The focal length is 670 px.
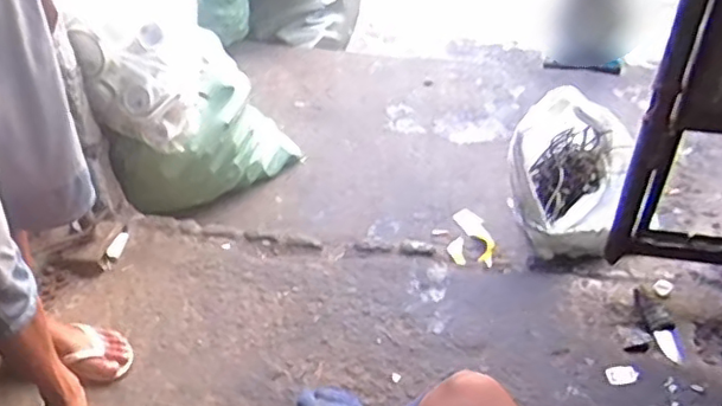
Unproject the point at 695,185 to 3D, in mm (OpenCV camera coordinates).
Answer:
(975, -51, 2018)

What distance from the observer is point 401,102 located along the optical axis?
2432 mm

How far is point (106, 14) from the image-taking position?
5.209 ft

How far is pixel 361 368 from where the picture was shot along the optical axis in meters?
1.281

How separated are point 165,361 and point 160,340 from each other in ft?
0.182

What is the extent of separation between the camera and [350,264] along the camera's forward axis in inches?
59.76

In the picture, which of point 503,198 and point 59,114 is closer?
point 59,114

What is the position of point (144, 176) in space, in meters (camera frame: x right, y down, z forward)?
(-0.559, -0.067, 1.701)

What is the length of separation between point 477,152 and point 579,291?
0.865m

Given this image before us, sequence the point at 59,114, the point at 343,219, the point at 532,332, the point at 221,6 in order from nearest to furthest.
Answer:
the point at 59,114 < the point at 532,332 < the point at 343,219 < the point at 221,6

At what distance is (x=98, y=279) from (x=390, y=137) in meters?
1.109

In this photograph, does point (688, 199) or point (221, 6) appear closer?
point (688, 199)

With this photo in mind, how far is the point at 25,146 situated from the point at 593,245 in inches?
44.54

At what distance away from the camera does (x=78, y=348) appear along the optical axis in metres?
1.225

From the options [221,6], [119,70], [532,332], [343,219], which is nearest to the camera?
[532,332]

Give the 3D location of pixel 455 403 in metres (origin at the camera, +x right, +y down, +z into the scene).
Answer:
(0.094, 0.200, 0.669)

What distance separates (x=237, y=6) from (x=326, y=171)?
96.6 centimetres

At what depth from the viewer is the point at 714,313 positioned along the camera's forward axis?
136.8cm

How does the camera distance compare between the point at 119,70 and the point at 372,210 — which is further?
the point at 372,210

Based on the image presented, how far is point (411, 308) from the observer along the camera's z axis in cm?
140.1

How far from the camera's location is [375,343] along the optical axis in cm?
132.4

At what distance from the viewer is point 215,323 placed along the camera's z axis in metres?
1.360

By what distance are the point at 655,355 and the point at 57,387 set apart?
1066 mm
